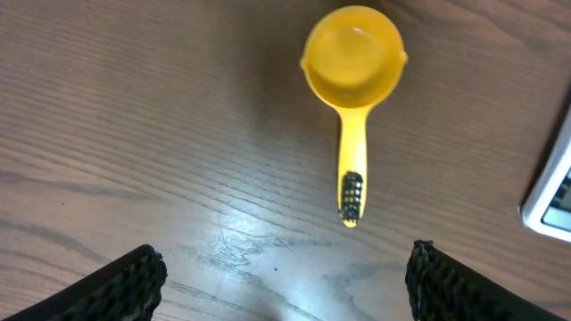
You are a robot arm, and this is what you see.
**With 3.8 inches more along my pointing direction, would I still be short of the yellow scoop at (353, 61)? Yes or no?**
yes

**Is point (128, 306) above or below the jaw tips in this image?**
below

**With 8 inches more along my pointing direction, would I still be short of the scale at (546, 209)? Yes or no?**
no

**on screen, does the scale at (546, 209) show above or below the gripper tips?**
above

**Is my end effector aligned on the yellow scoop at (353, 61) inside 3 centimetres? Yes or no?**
no

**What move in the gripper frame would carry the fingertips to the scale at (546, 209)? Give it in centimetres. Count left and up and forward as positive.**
-19.4, -5.4, 10.6

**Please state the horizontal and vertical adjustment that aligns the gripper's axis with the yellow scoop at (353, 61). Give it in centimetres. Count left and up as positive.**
-5.0, 4.4

